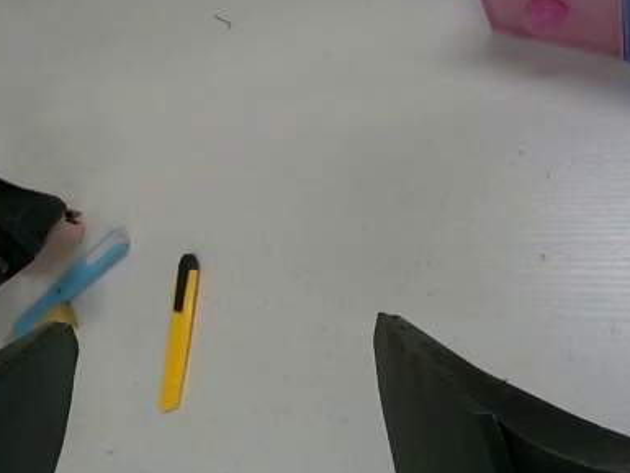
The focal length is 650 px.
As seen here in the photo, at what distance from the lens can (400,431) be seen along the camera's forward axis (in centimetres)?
13.0

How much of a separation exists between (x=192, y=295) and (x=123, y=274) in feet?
0.228

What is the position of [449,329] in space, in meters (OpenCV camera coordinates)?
(0.070, 0.049, 0.349)

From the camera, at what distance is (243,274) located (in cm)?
41.3

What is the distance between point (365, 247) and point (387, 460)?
0.118 meters

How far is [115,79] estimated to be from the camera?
515mm

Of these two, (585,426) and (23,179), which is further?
(23,179)

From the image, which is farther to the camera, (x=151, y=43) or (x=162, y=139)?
(x=151, y=43)

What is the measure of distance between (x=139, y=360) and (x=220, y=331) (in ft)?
0.217

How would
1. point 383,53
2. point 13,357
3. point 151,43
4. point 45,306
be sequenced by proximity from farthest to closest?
point 151,43 → point 45,306 → point 383,53 → point 13,357

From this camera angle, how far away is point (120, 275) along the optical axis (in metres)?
0.456

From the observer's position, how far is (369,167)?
0.396 m

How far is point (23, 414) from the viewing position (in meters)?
0.110

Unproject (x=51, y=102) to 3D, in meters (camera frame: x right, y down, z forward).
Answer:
(-0.229, -0.117, 0.543)

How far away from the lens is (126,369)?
432mm

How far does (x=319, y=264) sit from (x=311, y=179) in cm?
5.6

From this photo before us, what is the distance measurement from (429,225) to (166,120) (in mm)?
220

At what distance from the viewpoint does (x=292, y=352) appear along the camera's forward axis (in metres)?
0.384

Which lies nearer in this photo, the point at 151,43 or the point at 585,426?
the point at 585,426

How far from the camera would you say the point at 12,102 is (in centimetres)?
56.7

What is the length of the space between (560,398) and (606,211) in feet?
0.310

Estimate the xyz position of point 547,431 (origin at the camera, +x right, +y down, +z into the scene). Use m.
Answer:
(0.029, 0.025, 0.084)

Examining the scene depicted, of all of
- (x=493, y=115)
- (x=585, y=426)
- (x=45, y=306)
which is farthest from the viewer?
(x=45, y=306)
